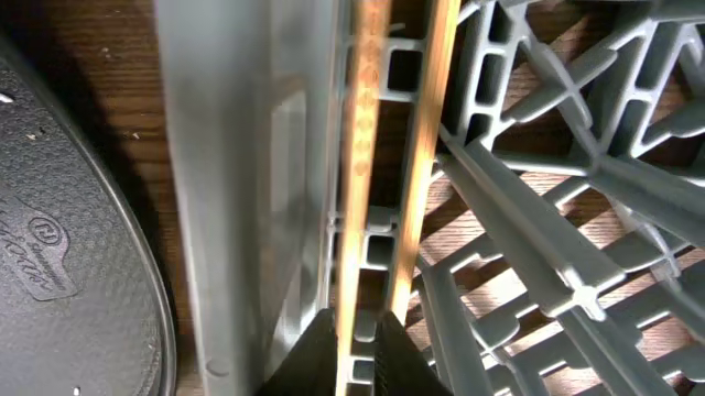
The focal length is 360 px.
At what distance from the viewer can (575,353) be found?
0.533 feet

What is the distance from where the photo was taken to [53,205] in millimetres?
159

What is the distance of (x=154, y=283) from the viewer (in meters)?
0.171

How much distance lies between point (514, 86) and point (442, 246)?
0.238 ft

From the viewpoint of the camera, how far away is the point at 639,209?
10.6cm

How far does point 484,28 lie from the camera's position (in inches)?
4.28

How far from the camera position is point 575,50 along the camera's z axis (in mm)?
125

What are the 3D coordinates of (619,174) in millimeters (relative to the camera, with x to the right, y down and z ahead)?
(87, -7, 114)

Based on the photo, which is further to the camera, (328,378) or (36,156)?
(36,156)

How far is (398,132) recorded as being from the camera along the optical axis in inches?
5.50

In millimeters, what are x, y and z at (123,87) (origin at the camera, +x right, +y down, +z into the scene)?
(-89, -43, 140)

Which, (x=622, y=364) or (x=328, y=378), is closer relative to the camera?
(x=328, y=378)

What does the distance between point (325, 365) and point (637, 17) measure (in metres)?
0.136

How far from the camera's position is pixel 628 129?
0.121m

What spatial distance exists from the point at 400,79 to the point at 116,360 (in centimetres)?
21.0

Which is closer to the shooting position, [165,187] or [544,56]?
[544,56]

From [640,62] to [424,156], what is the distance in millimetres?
73
